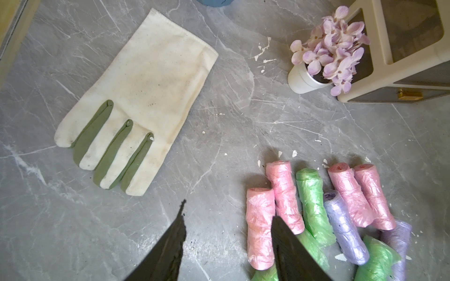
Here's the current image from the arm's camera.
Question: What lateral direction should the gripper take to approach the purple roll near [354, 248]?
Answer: Right.

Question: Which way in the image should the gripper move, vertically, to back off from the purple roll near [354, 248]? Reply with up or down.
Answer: Up.

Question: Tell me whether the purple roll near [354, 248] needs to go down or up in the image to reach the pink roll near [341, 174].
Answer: Up.

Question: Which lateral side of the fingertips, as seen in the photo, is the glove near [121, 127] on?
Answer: Left.

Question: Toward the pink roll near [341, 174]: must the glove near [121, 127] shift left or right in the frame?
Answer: Right.

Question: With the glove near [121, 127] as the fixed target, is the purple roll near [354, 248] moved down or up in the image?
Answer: Up.

